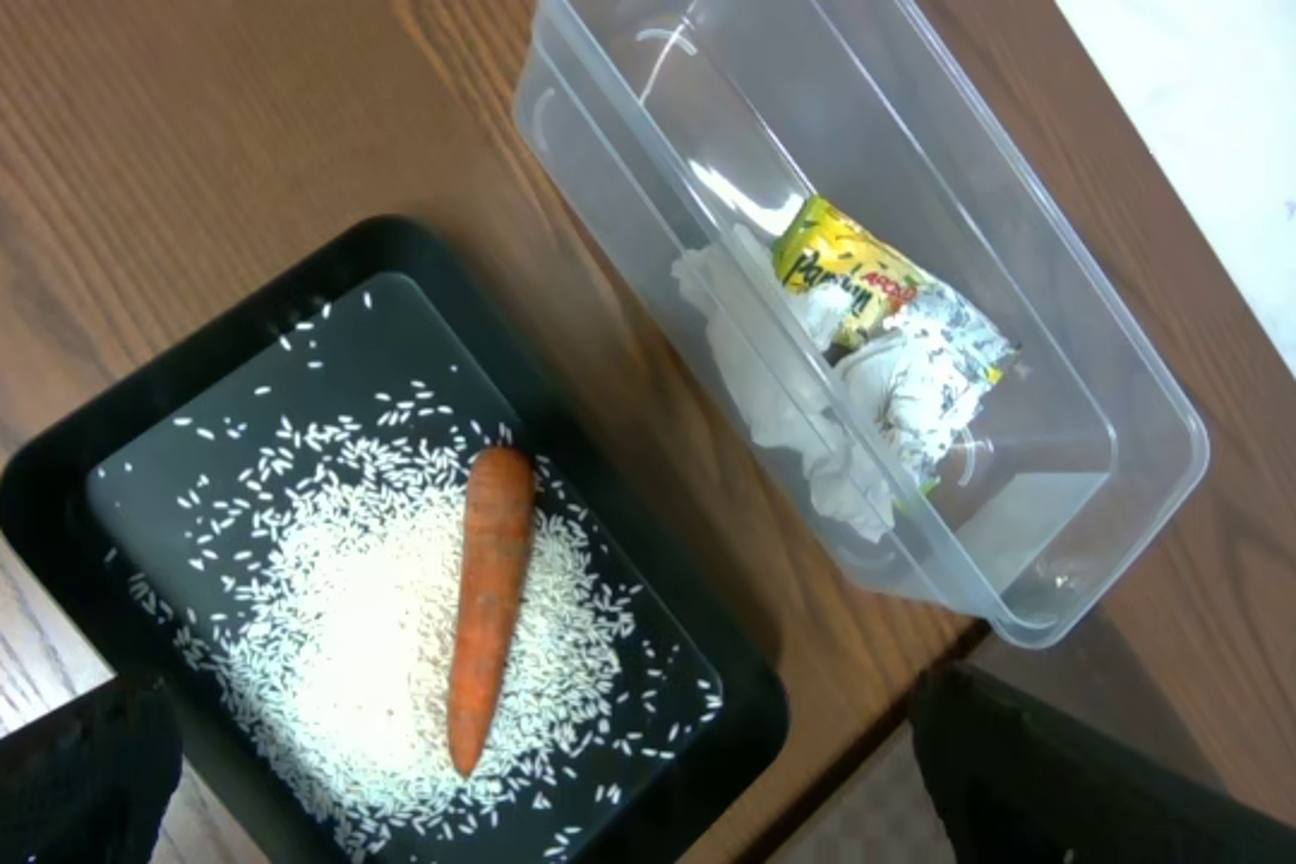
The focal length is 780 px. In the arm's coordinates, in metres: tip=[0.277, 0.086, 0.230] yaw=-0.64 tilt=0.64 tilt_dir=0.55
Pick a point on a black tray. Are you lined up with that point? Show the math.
Black tray: pixel (68, 483)
Spot straight below the gripper: (385, 585)
Offset right in the picture ~ -0.119 m
Offset up in the picture ~ 0.038 m
Picture right, in the arm's axes = (cos(yaw), sin(yaw)) = (cos(-0.64), sin(-0.64)) = (0.802, -0.597)
Picture up, in the arm's axes = (-sin(yaw), cos(yaw)) = (0.597, 0.802)
Move = offset right * picture right + offset up * picture up = -0.119 * (0.802, -0.597) + 0.038 * (0.597, 0.802) = (-0.073, 0.102) m
Goal = tip + move = (0.277, 0.086) + (-0.073, 0.102) = (0.204, 0.188) m
Distance to move = sqrt((-0.073)**2 + 0.102**2) = 0.125 m
Lined up (within 0.02 m)? 0.125 >= 0.02, so no
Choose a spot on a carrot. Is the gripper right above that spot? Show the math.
Carrot: pixel (500, 488)
Spot straight below the gripper: (385, 585)
Offset right in the picture ~ 0.042 m
Offset up in the picture ~ 0.039 m
Picture right, in the arm's axes = (cos(yaw), sin(yaw)) = (cos(-0.64), sin(-0.64)) = (0.802, -0.597)
Picture up, in the arm's axes = (-sin(yaw), cos(yaw)) = (0.597, 0.802)
Move = offset right * picture right + offset up * picture up = 0.042 * (0.802, -0.597) + 0.039 * (0.597, 0.802) = (0.057, 0.006) m
Goal = tip + move = (0.277, 0.086) + (0.057, 0.006) = (0.334, 0.092) m
Distance to move = sqrt(0.057**2 + 0.006**2) = 0.057 m
Lined up (within 0.02 m)? 0.057 >= 0.02, so no
